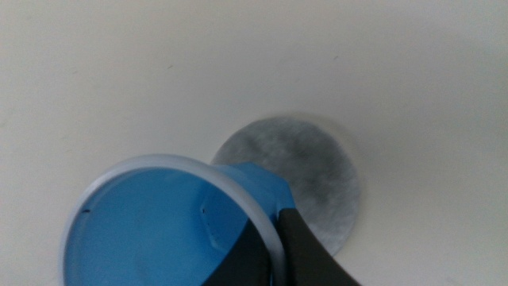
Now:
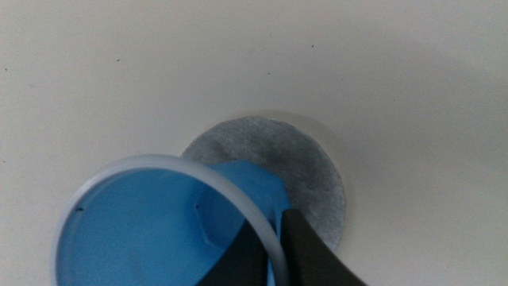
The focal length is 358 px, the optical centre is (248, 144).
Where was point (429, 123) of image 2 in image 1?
[435, 127]
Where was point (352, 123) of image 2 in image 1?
[366, 125]
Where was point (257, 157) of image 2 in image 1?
[284, 152]
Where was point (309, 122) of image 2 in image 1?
[330, 124]
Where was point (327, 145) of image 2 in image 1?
[345, 144]
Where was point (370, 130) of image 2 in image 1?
[382, 132]
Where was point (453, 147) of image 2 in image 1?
[455, 148]
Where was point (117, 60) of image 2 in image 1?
[167, 68]
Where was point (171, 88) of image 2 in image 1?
[212, 92]
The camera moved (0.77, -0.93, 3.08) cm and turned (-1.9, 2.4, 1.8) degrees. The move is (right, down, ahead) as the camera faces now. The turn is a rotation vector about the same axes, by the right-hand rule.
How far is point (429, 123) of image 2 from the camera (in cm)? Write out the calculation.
Same point in image 1: (435, 127)
Lens distortion: small
Corrected for the turn = (435, 127) rotated by (1.9, -2.4, -1.8) degrees = (416, 110)
Parallax in x = 416 - 429 = -13 px
Pixels from centre = 416 - 248 = 168 px
Depth = (focal length * move right - pixels from centre * move ahead) / parallax = (358 * 0.77 - 168 * 3.08) / (-13) = (275.66 - 517.44) / (-13) = -241.78 / (-13) = 18.6 cm
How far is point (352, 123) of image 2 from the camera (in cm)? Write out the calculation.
Same point in image 1: (366, 125)
Lens distortion: small
Corrected for the turn = (366, 125) rotated by (1.9, -2.4, -1.8) degrees = (349, 110)
Parallax in y = 110 - 123 = -13 px
Pixels from centre = 110 - 144 = -34 px
Depth = (focal length * move down - pixels from centre * move ahead) / parallax = (358 * (-0.93) - (-34) * 3.08) / (-13) = (-332.94 - (-104.72)) / (-13) = -228.22 / (-13) = 17.6 cm
